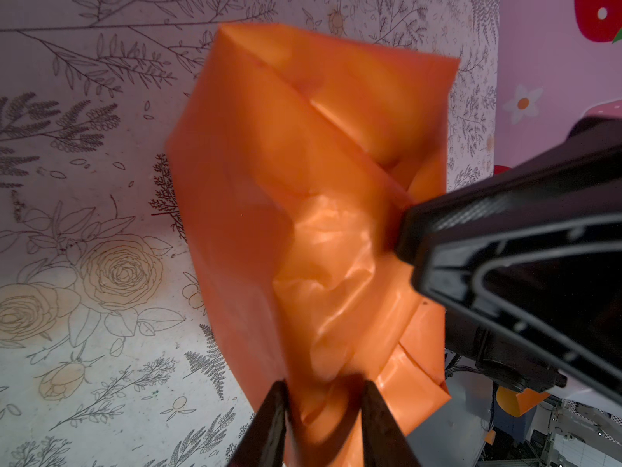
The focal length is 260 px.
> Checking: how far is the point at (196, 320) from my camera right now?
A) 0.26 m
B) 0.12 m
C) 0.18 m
C
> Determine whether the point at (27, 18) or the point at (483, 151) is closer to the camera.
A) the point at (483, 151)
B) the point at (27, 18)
B
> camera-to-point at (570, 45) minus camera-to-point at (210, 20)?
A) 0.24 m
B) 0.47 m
A
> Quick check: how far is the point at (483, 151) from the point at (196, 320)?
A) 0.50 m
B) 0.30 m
A
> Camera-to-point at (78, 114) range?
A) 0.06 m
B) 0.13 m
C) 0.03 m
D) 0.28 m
B
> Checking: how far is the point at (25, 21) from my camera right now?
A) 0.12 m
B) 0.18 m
A
